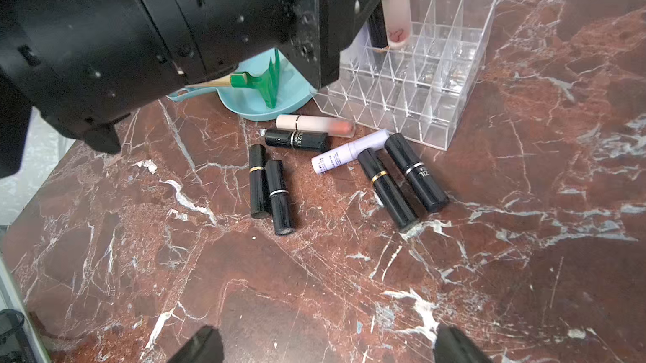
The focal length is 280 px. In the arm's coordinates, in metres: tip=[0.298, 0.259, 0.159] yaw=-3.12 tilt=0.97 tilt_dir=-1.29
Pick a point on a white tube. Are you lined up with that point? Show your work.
White tube: pixel (342, 154)
Spot straight below the gripper: (395, 331)
Error right in the image ≈ -0.035 m
Error up in the image ≈ 0.147 m
Image right, in the arm's axes = (cos(yaw), sin(yaw)) = (cos(-3.12), sin(-3.12)) = (-1.000, -0.022)
Image up, in the arm's axes = (-sin(yaw), cos(yaw)) = (0.022, -1.000)
Move = error right × image right + error up × image up = -0.035 × (-1.000, -0.022) + 0.147 × (0.022, -1.000) = (0.038, -0.146) m
Target = tip + move = (0.298, 0.259) + (0.038, -0.146) = (0.336, 0.113) m
Distance to move = √(0.038² + (-0.146)²) = 0.151 m
Lined up (within 0.02 m)? 0.151 ≥ 0.02, so no
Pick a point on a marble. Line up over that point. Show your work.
Marble: pixel (574, 257)
Spot straight below the gripper: (395, 331)
Error right in the image ≈ 0.131 m
Error up in the image ≈ 0.045 m
Image right, in the arm's axes = (cos(yaw), sin(yaw)) = (cos(-3.12), sin(-3.12)) = (-1.000, -0.022)
Image up, in the arm's axes = (-sin(yaw), cos(yaw)) = (0.022, -1.000)
Move = error right × image right + error up × image up = 0.131 × (-1.000, -0.022) + 0.045 × (0.022, -1.000) = (-0.130, -0.048) m
Target = tip + move = (0.298, 0.259) + (-0.130, -0.048) = (0.168, 0.211) m
Distance to move = √((-0.130)² + (-0.048)²) = 0.139 m
Lined up to begin with (within 0.02 m)? 0.139 ≥ 0.02, so no
